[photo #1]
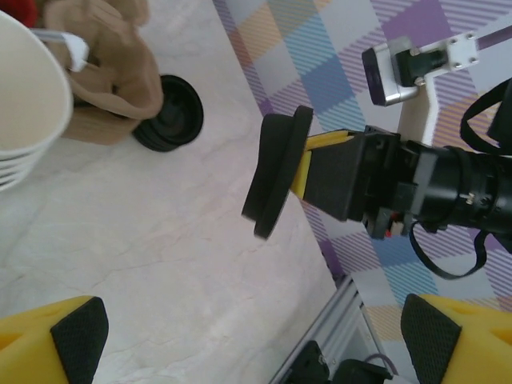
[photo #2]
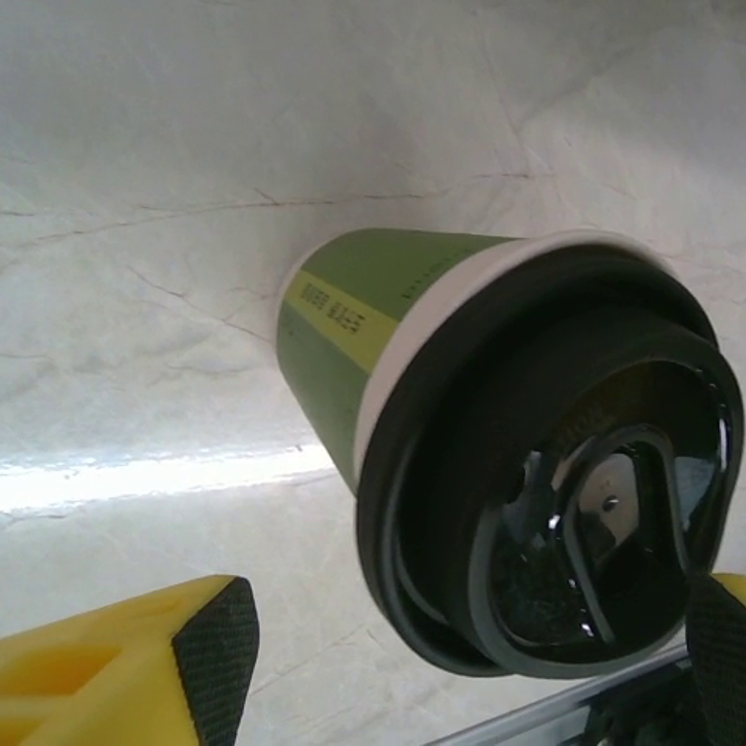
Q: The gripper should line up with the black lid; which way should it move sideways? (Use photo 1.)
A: left
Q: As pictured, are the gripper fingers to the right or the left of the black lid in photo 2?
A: left
